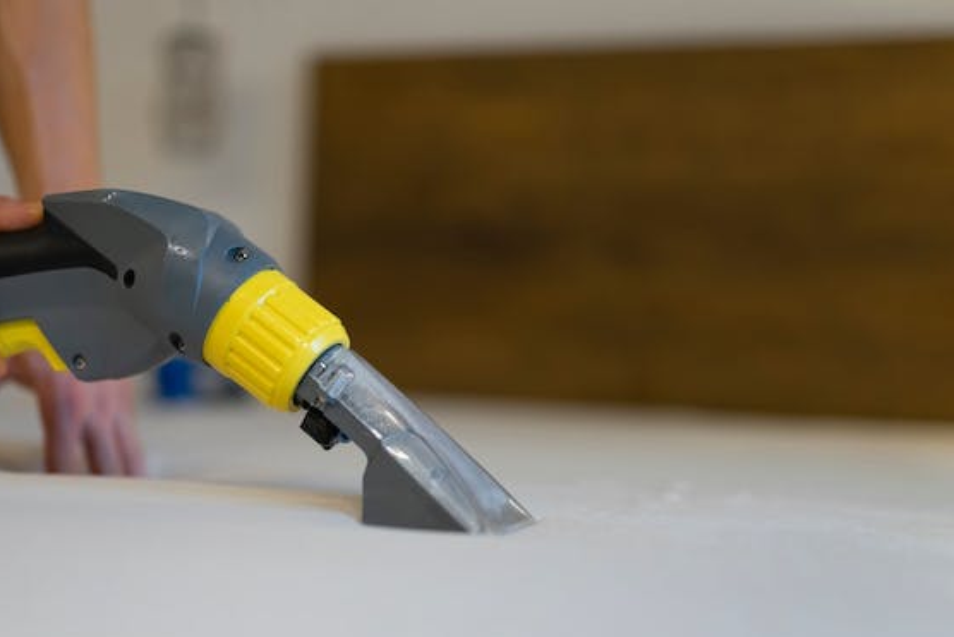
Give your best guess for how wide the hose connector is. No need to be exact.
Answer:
60 mm
